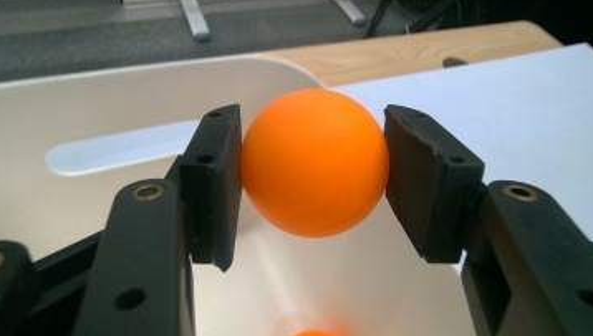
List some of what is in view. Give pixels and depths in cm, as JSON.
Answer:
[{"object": "smooth orange plastic ball", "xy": [313, 163], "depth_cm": 9.5}]

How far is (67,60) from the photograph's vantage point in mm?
1309

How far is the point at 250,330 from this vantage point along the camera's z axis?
23.5 centimetres

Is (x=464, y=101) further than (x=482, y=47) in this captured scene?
No

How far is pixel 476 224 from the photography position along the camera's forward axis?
0.080 metres

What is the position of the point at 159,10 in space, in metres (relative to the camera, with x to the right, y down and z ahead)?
(-0.616, -0.709, 1.594)

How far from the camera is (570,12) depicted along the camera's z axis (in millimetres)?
1267

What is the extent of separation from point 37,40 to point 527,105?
5.292 feet

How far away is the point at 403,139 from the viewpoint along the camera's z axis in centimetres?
10.0

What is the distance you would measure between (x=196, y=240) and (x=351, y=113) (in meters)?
0.055

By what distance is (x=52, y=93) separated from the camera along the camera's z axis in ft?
0.489

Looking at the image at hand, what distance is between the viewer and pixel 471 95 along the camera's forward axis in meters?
0.444

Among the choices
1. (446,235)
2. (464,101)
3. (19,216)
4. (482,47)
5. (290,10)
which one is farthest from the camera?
(290,10)

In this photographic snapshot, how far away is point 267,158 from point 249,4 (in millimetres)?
1867

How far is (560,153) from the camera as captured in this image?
1.342ft

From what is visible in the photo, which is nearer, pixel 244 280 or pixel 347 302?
pixel 347 302

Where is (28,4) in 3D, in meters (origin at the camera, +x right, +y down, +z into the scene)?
(-1.113, -0.682, 1.455)

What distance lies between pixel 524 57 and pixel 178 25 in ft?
4.631
